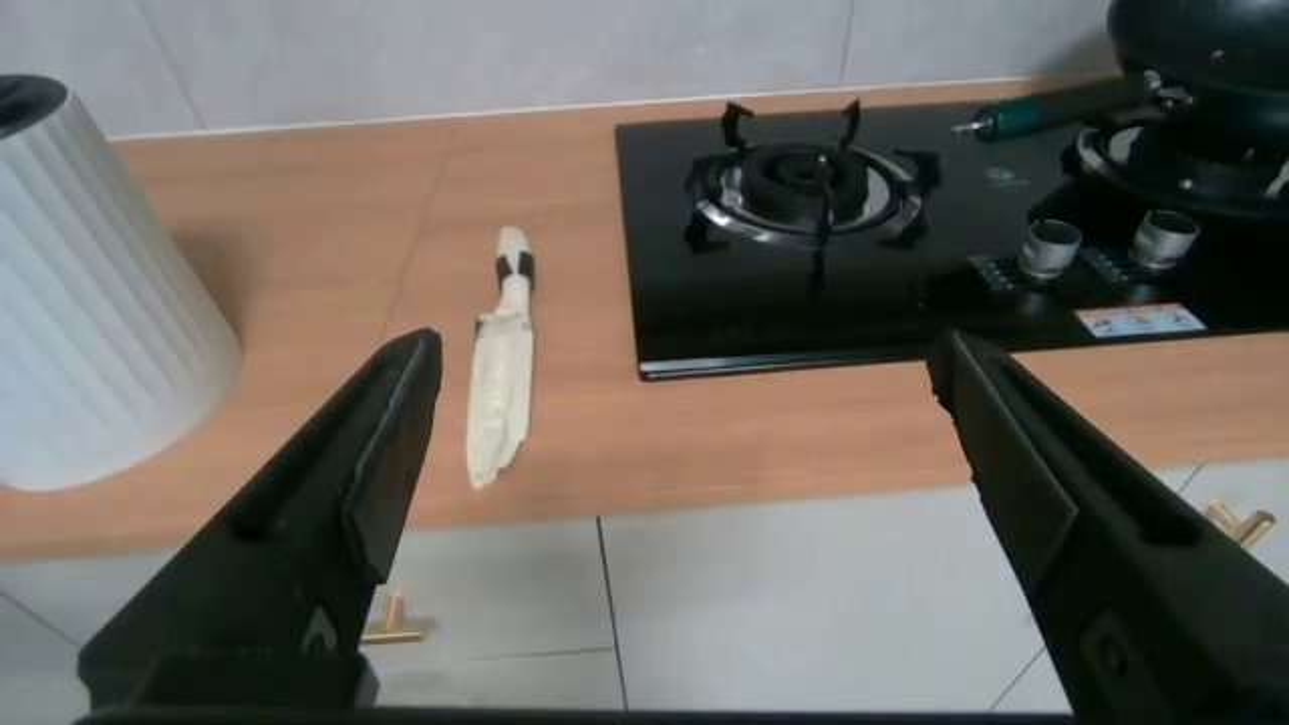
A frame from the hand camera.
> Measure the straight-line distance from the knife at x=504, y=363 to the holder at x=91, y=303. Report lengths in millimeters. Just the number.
227
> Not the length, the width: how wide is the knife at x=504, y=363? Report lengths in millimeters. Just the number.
36
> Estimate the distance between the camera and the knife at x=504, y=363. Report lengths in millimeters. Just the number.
409
